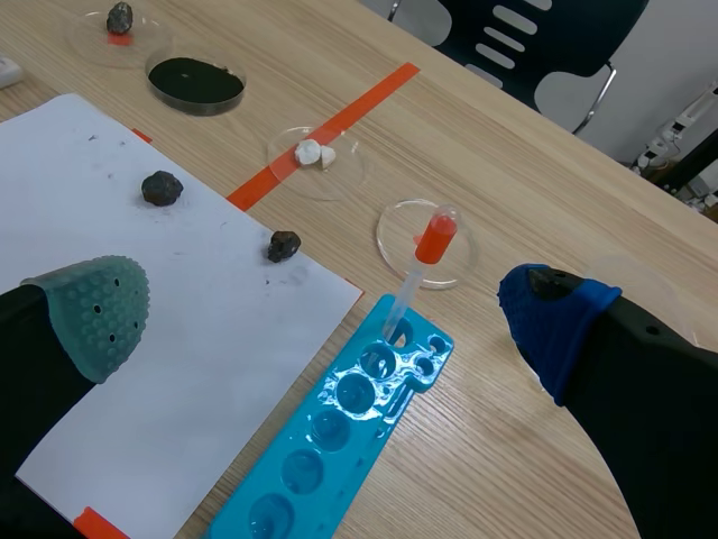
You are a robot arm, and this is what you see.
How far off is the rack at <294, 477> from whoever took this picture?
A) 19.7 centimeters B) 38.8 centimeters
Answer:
A
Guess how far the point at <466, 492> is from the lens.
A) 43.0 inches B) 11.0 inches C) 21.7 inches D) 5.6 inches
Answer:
B
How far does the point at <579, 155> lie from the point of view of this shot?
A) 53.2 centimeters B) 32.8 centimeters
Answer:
A
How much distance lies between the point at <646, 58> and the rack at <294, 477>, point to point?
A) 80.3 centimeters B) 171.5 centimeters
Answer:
B
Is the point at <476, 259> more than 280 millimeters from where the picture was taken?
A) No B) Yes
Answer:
B
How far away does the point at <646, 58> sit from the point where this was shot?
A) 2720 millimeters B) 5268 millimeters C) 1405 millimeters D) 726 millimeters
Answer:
C
